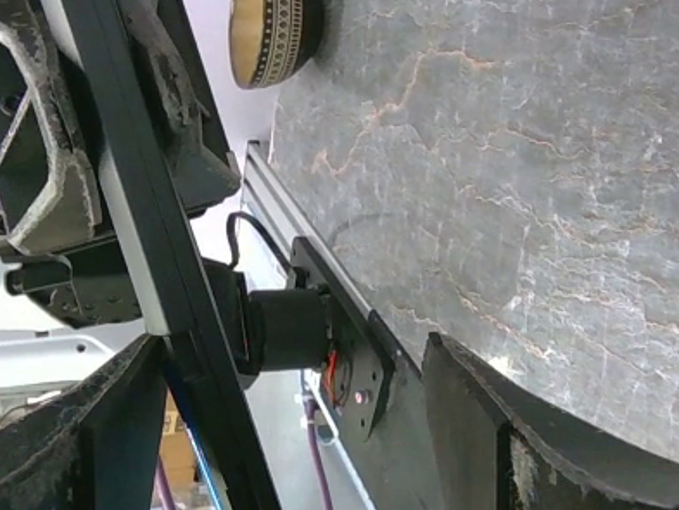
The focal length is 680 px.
How much distance separates the camera from the spot at (564, 286)? -> 11.7 inches
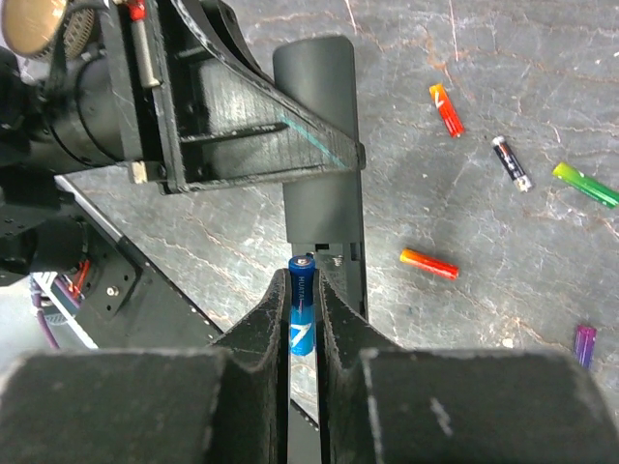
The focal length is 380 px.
How much distance separates the camera from the spot at (583, 130)? -> 10.1 inches
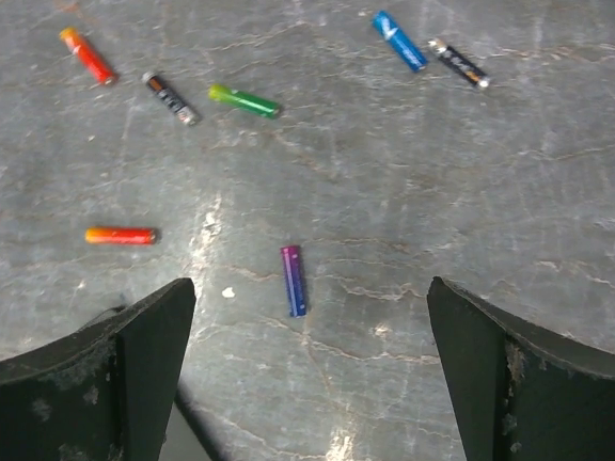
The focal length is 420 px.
How much distance separates the camera from the spot at (164, 324)? -> 4.8 inches
